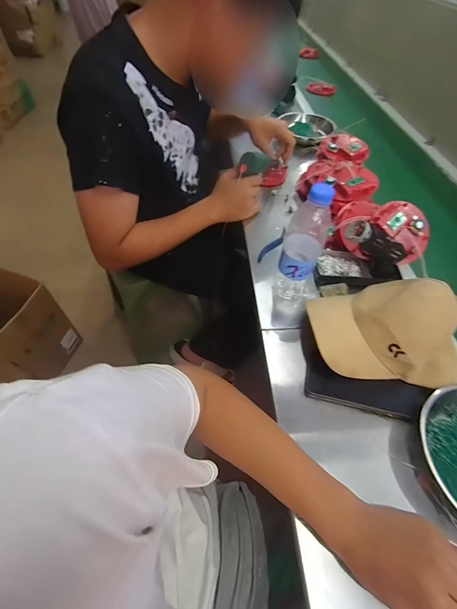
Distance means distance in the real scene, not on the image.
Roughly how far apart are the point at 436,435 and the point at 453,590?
0.176 m

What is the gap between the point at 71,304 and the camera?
1.413 meters

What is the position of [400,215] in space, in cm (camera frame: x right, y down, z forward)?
(32.7, -17.0, 54.0)

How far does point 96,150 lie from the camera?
0.485 metres

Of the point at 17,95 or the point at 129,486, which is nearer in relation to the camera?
the point at 129,486

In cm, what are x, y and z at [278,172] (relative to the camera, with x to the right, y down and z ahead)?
(13.2, -34.8, 75.0)

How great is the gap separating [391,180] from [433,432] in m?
0.782

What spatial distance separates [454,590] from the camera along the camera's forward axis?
25.3 centimetres

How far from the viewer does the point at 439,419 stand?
40.4cm

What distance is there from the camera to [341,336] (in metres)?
0.430

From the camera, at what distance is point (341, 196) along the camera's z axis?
0.593m

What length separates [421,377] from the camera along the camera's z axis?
1.381ft

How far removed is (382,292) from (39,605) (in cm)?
49.4

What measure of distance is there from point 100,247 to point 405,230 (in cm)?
60.8

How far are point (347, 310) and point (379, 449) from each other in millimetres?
201

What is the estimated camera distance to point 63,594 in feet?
0.382

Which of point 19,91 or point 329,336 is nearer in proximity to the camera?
point 329,336

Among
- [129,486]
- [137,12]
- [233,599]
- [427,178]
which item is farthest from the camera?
[427,178]

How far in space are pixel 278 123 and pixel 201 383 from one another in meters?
0.664

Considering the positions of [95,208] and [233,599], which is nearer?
[233,599]

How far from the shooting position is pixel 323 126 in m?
0.890

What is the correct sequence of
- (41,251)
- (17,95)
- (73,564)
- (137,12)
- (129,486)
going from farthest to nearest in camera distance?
1. (17,95)
2. (41,251)
3. (137,12)
4. (129,486)
5. (73,564)

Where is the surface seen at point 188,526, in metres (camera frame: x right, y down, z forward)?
(-0.055, 0.302, 0.386)
